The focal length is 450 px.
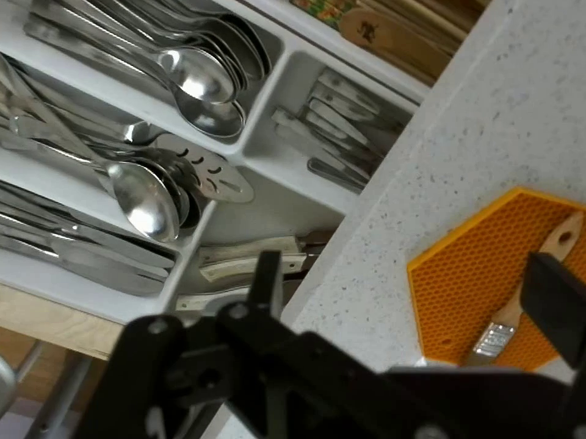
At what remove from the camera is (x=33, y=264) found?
0.52m

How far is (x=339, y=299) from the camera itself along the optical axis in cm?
35.3

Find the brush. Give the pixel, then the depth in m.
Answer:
(494, 339), 0.352 m

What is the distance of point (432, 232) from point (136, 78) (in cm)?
29.8

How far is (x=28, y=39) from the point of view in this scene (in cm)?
40.3

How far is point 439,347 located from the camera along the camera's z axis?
0.37 meters

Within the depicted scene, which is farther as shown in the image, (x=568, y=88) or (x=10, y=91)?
(x=10, y=91)

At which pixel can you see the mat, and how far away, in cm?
(460, 274), 33.1 cm

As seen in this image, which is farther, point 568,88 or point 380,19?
point 380,19

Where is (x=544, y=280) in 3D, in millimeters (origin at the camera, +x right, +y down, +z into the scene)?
(81, 20, 141)

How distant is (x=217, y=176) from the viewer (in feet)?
1.42

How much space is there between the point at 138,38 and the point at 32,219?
0.23 meters

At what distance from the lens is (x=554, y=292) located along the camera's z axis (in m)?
0.14

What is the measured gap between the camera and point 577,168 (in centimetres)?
29.5

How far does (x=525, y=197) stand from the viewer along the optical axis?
0.30m

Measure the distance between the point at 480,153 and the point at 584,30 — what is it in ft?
0.29

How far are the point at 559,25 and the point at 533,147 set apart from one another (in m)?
0.07

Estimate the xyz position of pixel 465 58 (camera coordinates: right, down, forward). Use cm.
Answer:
(10.7, -10.0, 27.3)

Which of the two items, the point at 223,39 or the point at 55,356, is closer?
the point at 223,39
